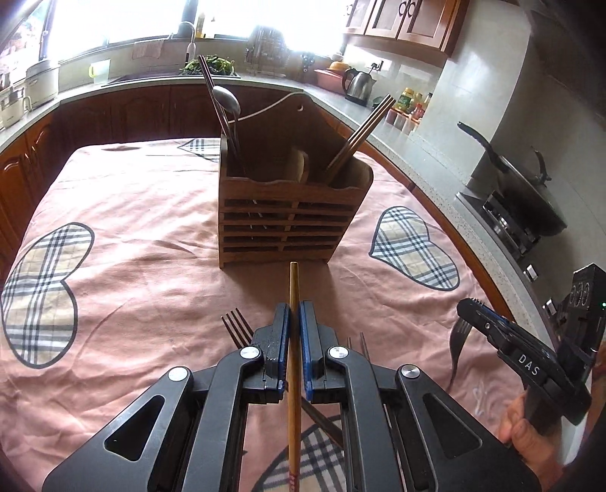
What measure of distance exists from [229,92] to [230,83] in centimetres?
107.4

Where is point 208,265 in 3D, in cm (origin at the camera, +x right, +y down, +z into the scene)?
(-9.6, 2.0, 25.6)

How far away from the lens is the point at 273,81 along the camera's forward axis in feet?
3.569

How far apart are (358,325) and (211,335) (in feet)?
0.520

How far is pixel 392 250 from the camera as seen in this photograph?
0.359 metres

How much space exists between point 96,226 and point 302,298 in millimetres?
294

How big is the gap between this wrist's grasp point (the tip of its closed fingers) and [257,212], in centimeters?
11.3

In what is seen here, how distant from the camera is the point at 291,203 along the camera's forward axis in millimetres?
217

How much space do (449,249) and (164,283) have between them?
0.496 meters

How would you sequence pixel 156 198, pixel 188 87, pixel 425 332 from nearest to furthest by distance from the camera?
1. pixel 425 332
2. pixel 156 198
3. pixel 188 87

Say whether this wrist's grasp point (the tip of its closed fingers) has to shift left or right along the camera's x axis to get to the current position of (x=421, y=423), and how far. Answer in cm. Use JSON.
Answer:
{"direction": "right", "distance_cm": 3.3}

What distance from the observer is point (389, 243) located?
37.0cm

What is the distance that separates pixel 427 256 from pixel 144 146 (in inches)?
24.08

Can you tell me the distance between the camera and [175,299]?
214mm

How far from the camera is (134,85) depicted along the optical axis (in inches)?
29.59

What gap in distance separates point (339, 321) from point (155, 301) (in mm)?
197

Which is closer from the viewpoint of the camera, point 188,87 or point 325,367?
point 325,367

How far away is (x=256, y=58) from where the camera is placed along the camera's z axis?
3.745ft

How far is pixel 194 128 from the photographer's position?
3.576 ft

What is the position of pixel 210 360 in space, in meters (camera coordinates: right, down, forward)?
(-0.073, 0.101, 0.184)

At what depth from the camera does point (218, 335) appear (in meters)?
0.204

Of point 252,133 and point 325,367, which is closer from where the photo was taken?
point 325,367

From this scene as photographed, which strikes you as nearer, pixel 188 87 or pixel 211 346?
pixel 211 346

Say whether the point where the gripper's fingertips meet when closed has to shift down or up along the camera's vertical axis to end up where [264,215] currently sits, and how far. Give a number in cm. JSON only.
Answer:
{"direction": "up", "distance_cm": 6.7}

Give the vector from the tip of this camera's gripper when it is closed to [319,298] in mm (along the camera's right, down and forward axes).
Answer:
(33, 22, 133)

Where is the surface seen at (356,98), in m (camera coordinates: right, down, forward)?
(0.406, -0.934, 1.198)

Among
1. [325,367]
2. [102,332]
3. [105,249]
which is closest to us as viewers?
[325,367]
